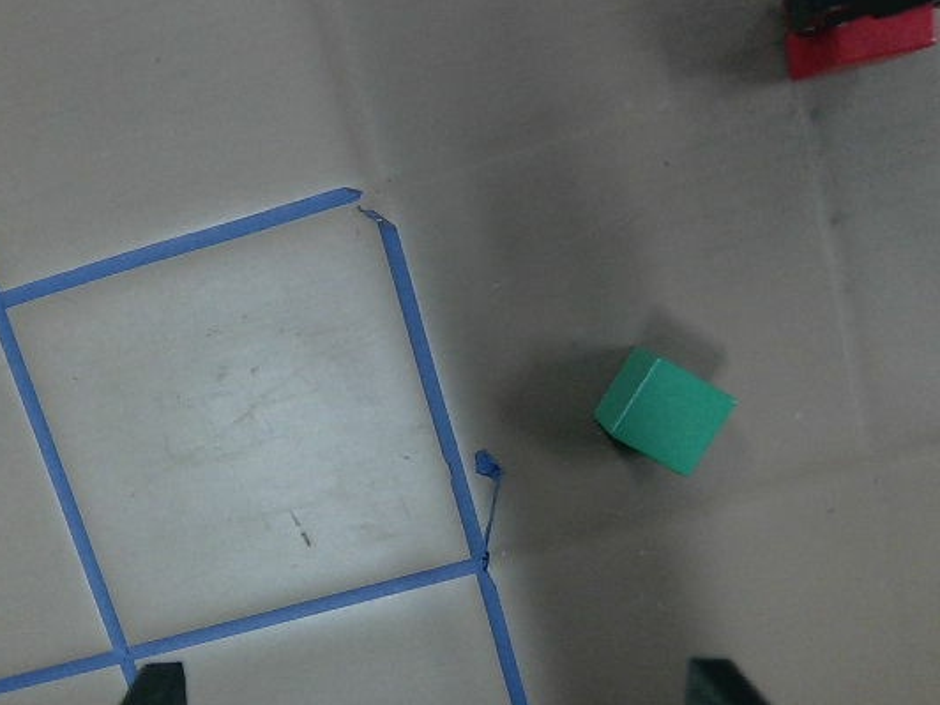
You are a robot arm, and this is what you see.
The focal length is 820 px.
**Quick one: fingertip distance to the red block seen at <866, 39>, in m? No need to be exact. Number only.**
0.40

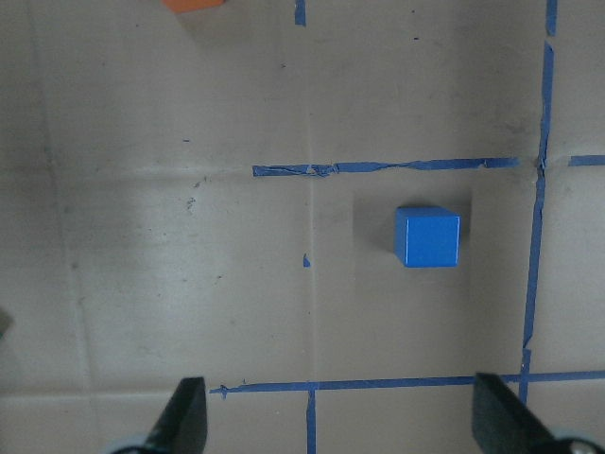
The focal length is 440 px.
**Quick one: fingertip distance to the blue block seen at <427, 231>, in m? No need to be exact. Number only.**
0.27

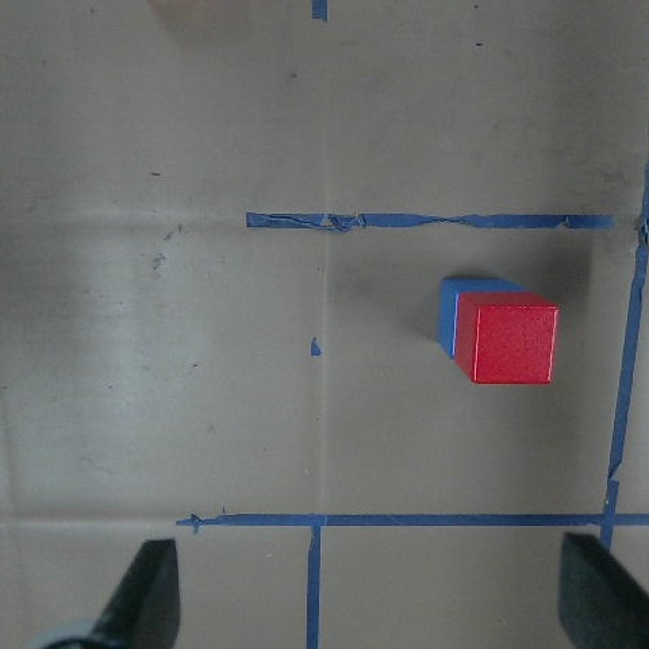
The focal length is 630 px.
**Quick one: fingertip distance to the red block seen at <507, 330>, in m? No need to be exact. Number only.**
0.24

